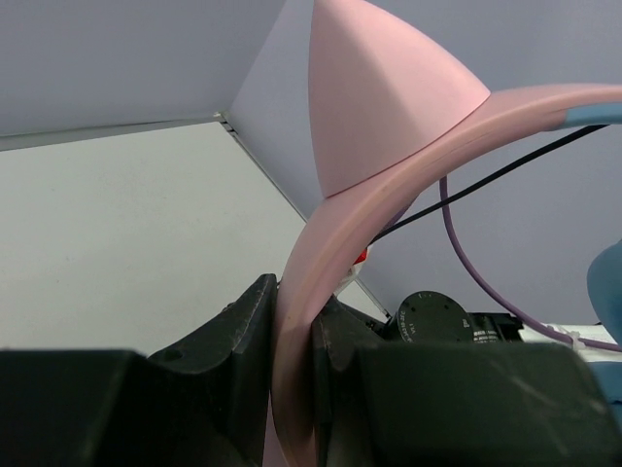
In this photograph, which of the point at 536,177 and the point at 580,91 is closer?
the point at 580,91

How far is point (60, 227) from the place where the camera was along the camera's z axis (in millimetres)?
576

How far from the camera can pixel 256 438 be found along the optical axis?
0.092m

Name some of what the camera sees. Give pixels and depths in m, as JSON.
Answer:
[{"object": "headphones", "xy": [389, 117], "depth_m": 0.091}]

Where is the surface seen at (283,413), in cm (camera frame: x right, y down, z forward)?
(-0.7, 4.9, 10.6)

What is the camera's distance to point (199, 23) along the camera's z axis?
0.707m

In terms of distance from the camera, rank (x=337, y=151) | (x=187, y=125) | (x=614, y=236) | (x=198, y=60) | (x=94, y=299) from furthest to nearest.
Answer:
(x=187, y=125)
(x=198, y=60)
(x=614, y=236)
(x=94, y=299)
(x=337, y=151)

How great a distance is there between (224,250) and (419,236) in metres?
0.421

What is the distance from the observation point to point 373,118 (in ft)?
0.306

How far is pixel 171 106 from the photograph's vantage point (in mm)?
844

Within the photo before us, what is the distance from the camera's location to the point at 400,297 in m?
0.919

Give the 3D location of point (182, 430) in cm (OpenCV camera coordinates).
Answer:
(-1.6, 2.5, 4.9)

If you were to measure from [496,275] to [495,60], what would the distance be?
0.407m

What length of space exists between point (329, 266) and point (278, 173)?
36.14 inches

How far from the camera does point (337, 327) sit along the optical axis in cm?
9.1

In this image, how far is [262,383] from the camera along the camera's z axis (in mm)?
106

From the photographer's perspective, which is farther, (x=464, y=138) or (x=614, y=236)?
(x=614, y=236)

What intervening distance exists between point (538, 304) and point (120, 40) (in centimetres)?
90.5
